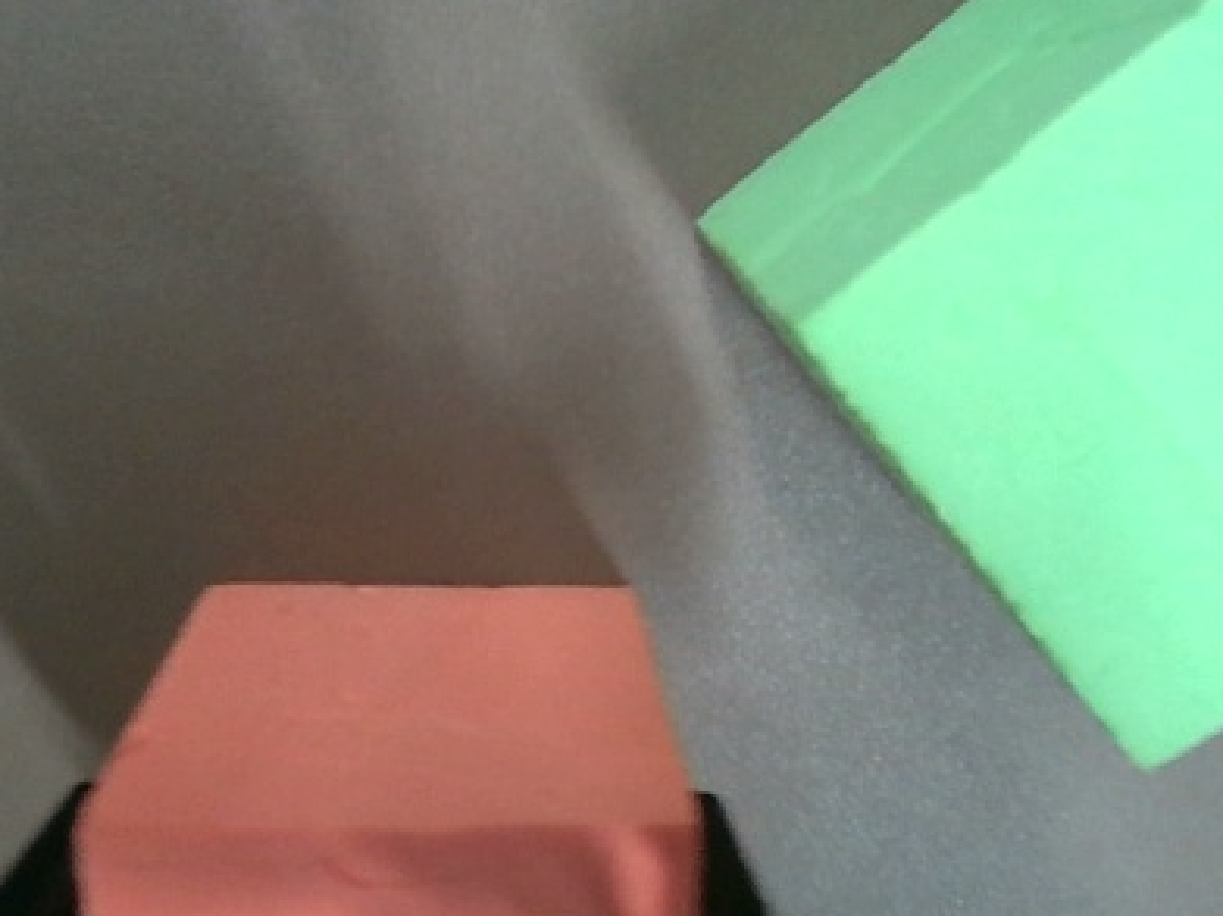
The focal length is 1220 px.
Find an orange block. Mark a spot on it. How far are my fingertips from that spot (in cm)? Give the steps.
Where the fingertips would meet: pixel (396, 878), depth ≈ 16.4 cm
Orange block: pixel (389, 817), depth ≈ 11.5 cm
Forward = object depth − fingertip depth = 11.5 − 16.4 = -4.9 cm
Right of the fingertips ≈ 0.2 cm
Down from the fingertips ≈ -2.4 cm
Distance = √(forward² + right² + down²) = √((-4.9)² + 0.2² + (-2.4)²) = 5.5 cm
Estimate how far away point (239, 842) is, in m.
0.11
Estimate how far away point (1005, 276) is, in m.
0.11
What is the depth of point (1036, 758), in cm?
18.5
